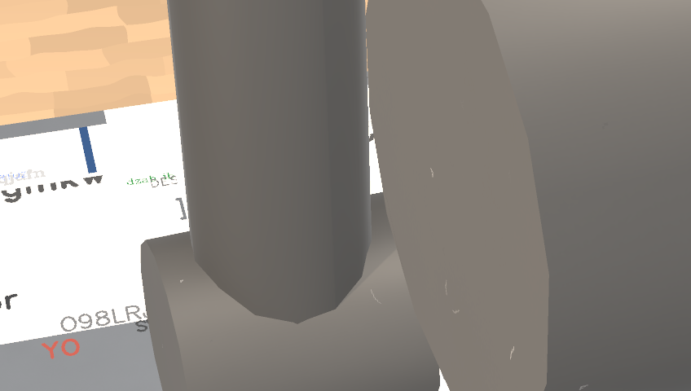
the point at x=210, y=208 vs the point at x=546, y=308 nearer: point at x=546, y=308
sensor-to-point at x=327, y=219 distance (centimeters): 73.0
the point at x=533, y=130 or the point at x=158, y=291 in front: point at x=533, y=130
